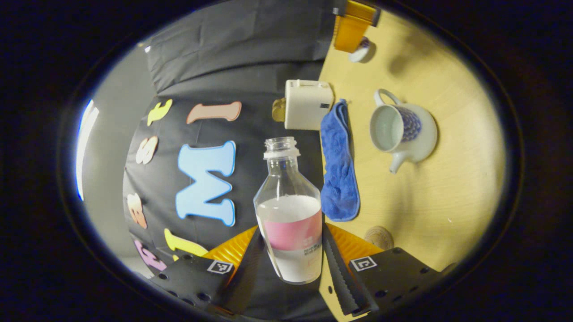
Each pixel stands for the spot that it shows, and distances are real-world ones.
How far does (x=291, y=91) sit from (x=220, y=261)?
43.1 cm

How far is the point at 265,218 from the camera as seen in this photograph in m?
0.100

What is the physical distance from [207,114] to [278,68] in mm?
406

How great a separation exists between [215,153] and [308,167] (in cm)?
36.7

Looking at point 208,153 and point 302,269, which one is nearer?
point 302,269

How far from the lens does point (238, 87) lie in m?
0.535

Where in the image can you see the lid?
[360,52]

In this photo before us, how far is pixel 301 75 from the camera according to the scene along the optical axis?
55.2 centimetres

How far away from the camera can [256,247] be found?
0.096 metres

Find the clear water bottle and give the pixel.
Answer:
(291, 210)

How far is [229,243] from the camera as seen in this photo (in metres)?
0.093

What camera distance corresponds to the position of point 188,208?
1.487 feet

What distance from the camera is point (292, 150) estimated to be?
0.355 ft

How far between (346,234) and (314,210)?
4.3cm

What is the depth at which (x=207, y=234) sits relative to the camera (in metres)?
0.435

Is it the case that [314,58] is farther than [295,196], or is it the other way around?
[314,58]

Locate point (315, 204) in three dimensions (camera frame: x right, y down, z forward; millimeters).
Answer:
(22, 36, 105)

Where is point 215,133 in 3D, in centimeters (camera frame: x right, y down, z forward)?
(-30.0, -14.5, 53.6)
